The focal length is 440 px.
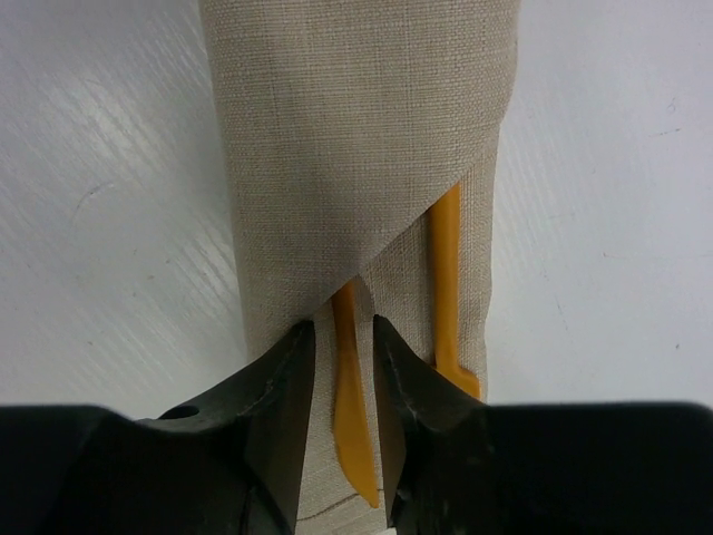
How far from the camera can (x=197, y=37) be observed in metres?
0.128

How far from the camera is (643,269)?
185mm

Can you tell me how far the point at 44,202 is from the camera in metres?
0.139

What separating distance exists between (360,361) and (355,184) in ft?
0.217

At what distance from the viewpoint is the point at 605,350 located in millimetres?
199

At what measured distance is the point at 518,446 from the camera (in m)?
0.032

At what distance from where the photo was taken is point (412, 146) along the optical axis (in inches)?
4.56

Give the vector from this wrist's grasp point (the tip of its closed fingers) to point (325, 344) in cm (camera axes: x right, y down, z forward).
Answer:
(-0.6, 0.6, 0.0)

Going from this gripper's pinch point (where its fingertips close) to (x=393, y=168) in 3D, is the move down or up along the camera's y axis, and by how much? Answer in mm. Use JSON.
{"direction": "up", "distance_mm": 46}

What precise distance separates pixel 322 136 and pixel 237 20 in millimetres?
35

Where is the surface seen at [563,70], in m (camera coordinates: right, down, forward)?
(0.069, -0.068, 0.147)

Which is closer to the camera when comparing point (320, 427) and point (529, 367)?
point (320, 427)

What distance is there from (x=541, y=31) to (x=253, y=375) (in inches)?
5.42

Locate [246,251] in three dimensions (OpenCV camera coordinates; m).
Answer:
(-0.034, -0.006, 0.134)

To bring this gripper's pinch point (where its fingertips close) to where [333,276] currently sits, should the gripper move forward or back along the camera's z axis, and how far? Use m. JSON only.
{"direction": "back", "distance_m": 0.019}

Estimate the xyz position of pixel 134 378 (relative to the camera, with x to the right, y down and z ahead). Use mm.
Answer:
(-86, 41, 168)

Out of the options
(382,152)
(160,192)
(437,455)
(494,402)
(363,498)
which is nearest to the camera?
(437,455)

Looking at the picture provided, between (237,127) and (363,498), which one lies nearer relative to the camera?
(237,127)

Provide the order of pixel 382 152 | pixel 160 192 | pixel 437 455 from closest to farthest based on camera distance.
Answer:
1. pixel 437 455
2. pixel 382 152
3. pixel 160 192

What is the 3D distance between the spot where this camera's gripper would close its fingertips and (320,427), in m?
0.042

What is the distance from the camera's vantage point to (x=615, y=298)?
0.188 meters

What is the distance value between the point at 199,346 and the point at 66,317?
47 mm

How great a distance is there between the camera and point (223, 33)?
0.112 m

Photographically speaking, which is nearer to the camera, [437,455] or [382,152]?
[437,455]

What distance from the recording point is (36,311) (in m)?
0.152

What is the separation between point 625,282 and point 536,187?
6.4cm

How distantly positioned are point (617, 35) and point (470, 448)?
163mm
